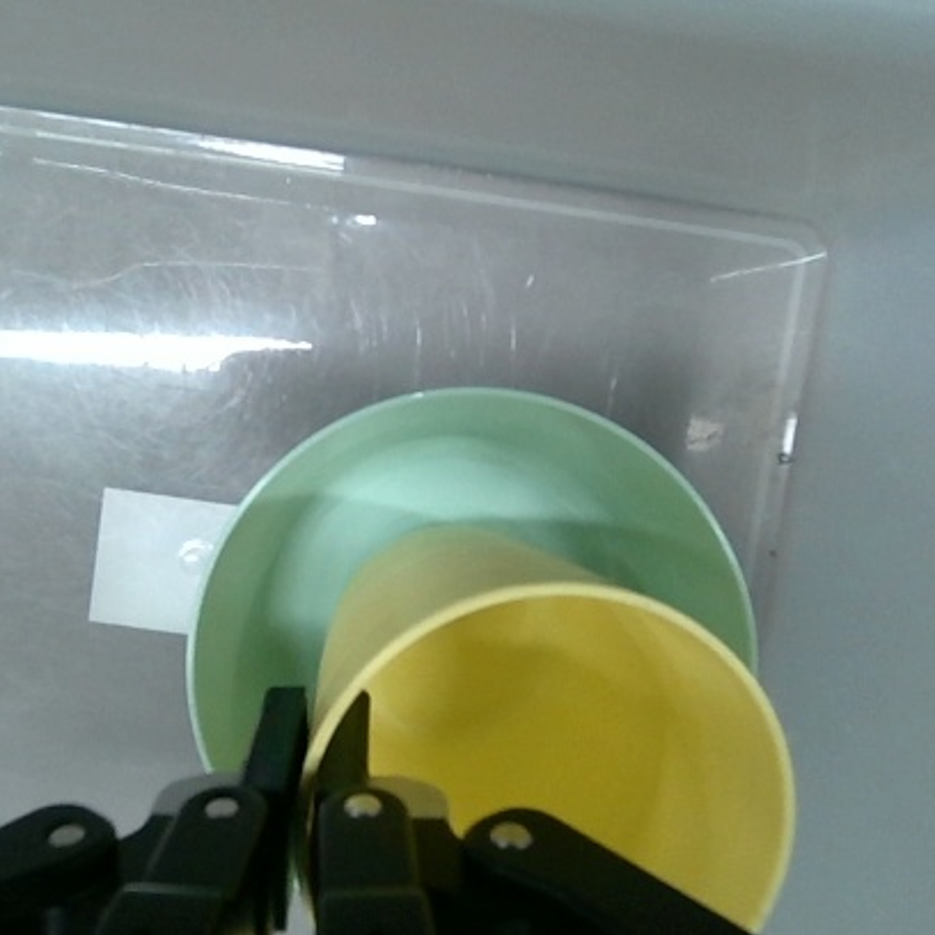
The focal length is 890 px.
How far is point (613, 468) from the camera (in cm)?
19.5
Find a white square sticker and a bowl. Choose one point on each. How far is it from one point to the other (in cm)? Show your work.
White square sticker: pixel (145, 562), depth ≈ 23.0 cm
Bowl: pixel (500, 475), depth ≈ 21.8 cm
Offset in the image plane ≈ 9.3 cm
Depth offset = 23.0 - 21.8 = 1.2 cm
Distance = √(offset in the image plane² + depth offset²) = √(9.3² + 1.2²) = 9.4 cm
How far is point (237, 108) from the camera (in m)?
0.208
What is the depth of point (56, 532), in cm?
22.9
